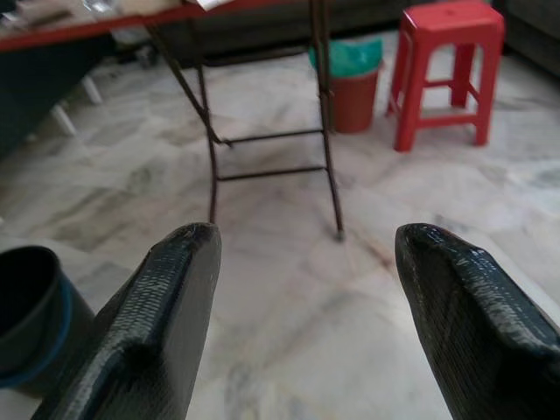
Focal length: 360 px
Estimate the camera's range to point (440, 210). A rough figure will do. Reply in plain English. I'd estimate 44 inches.
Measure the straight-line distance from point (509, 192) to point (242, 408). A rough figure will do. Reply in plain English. approx 40 inches
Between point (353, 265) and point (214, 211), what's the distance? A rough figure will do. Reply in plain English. Roughly 18 inches.
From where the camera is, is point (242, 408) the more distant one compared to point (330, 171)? no
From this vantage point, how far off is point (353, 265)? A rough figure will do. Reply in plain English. It's roughly 40 inches from the lens.
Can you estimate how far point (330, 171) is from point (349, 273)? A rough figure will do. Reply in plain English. 13 inches or so.
